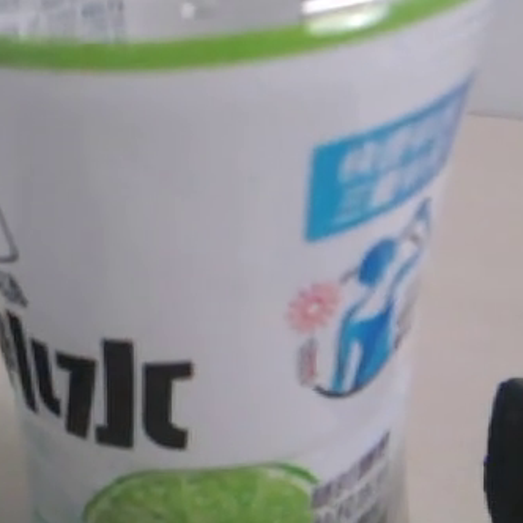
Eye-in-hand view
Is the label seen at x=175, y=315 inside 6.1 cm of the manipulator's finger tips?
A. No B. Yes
B
